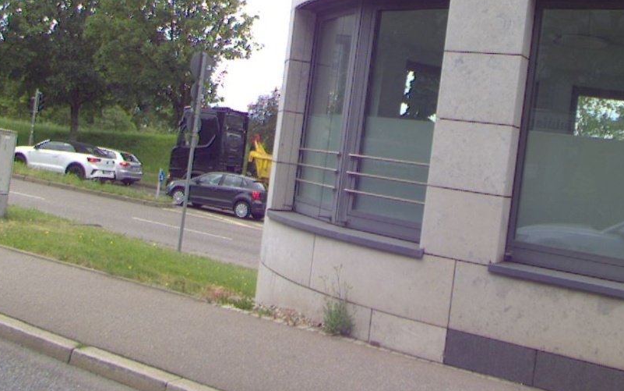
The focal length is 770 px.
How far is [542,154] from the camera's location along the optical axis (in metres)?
5.66

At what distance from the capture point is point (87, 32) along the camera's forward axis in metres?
35.6

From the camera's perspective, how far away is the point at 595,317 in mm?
5240

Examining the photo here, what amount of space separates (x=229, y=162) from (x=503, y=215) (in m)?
25.9

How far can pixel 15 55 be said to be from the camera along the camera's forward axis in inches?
1534

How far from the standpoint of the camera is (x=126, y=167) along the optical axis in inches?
1276

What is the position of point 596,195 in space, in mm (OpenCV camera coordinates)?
(2037, -1, 5488)

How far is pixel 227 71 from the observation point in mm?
35899

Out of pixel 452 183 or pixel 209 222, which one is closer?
pixel 452 183

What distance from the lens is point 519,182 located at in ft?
18.9

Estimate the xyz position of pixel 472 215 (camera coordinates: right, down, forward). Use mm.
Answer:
(1194, 144, 5703)

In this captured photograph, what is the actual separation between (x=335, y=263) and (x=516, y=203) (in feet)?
5.20

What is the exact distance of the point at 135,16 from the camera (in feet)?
105

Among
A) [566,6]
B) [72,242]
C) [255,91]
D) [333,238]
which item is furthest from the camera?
[255,91]

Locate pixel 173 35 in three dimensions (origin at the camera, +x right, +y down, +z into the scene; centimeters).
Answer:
(-621, -690, 3419)

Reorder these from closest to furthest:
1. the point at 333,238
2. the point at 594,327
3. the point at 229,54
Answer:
1. the point at 594,327
2. the point at 333,238
3. the point at 229,54

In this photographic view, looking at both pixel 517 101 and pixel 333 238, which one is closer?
pixel 517 101

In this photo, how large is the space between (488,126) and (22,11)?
4315 cm

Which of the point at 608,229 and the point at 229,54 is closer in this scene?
the point at 608,229

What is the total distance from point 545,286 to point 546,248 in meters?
0.32

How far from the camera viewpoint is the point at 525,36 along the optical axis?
5.51 m

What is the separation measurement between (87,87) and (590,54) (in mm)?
38861

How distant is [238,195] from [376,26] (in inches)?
800
